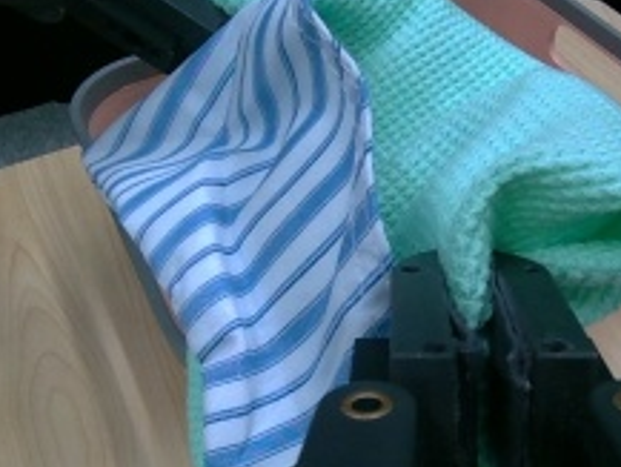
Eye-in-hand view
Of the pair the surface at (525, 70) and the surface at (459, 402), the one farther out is the surface at (525, 70).
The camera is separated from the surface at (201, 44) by 5.7 in.
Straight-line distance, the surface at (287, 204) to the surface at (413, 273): 1.7 in.
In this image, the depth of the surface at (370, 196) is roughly 4.5 in.
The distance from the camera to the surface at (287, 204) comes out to 5.3 in.
